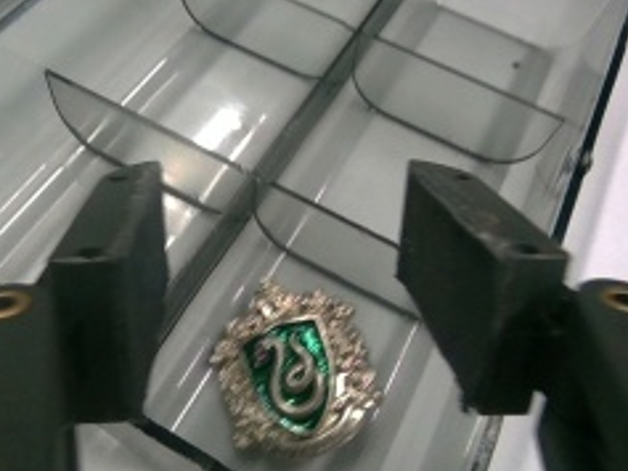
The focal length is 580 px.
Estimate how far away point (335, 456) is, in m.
0.12
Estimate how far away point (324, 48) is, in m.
0.18
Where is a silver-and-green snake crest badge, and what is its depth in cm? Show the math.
Location: (290, 355)
Opposite edges: (271, 285), (316, 453)
Apparent span = √((316 − 271)² + (453 − 285)²) = 174 px
Real span ≈ 4.0 cm
Distance from the camera = focal length × real span / apparent span = 580 × 4.0 / 174 = 13.3 cm
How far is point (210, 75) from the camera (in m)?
0.18
